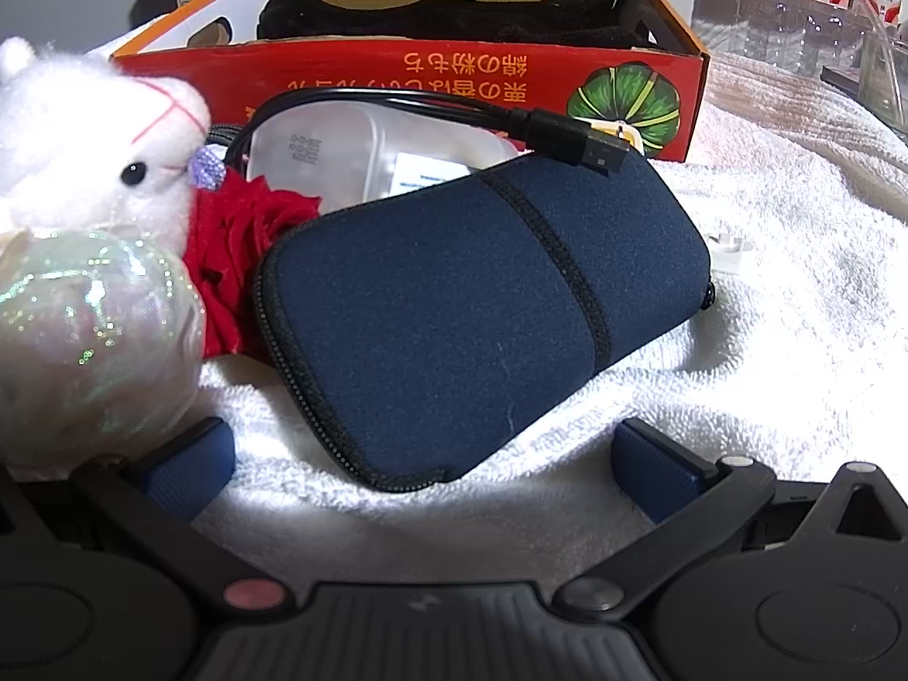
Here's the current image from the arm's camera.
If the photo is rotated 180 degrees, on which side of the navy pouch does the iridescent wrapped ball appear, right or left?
right
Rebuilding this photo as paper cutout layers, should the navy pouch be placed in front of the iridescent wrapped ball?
no
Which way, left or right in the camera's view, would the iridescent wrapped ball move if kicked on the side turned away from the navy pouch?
right
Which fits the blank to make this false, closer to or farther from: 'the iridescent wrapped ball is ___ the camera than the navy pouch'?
farther from
